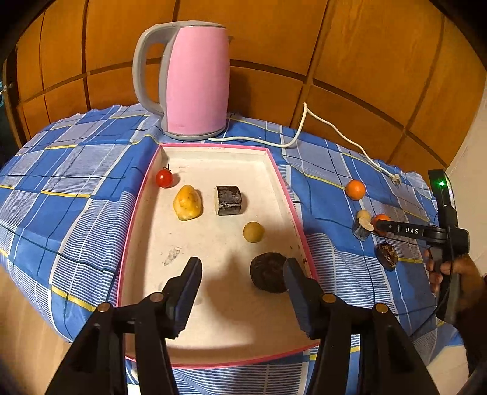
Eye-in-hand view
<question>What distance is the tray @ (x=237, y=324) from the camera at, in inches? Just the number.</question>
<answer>6.1</answer>
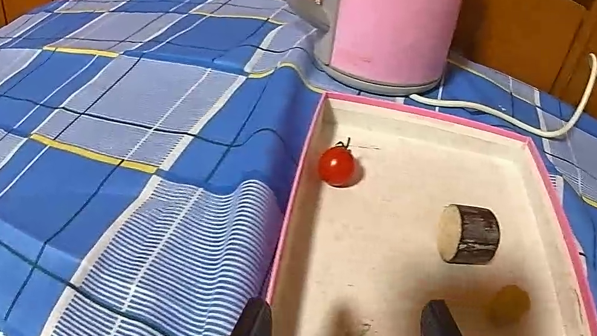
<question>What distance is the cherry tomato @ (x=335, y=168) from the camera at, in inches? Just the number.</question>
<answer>9.6</answer>
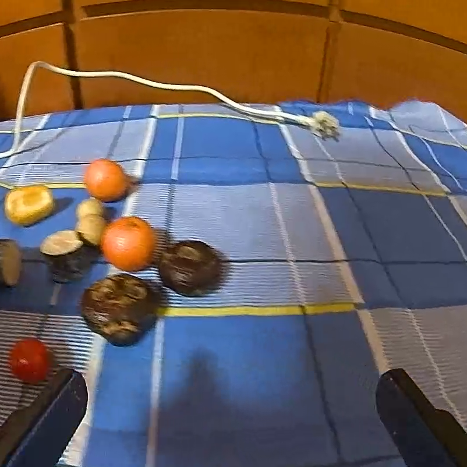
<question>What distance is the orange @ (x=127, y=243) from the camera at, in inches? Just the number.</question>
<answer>9.2</answer>
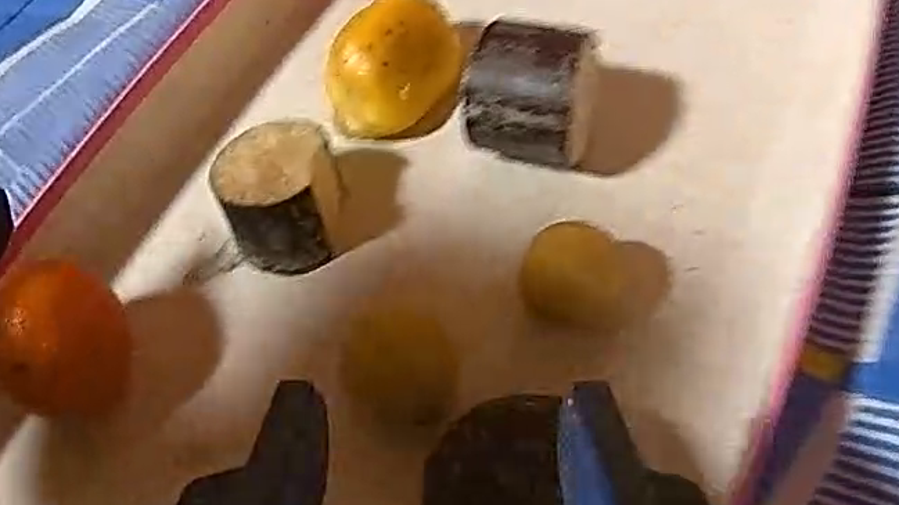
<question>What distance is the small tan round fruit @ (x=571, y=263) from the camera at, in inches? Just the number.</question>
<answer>7.1</answer>
